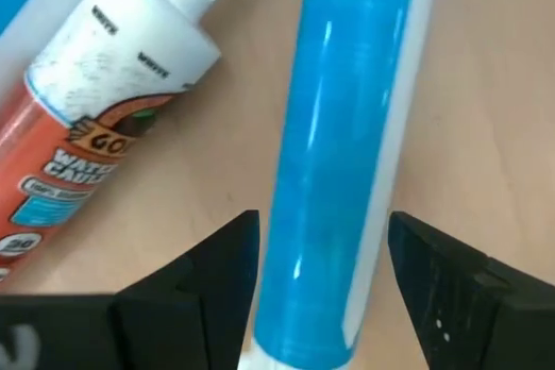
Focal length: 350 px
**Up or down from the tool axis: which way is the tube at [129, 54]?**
up

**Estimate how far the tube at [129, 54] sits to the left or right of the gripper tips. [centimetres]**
left by 6.9 cm

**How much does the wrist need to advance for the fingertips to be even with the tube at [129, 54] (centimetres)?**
approx. 3.5 cm

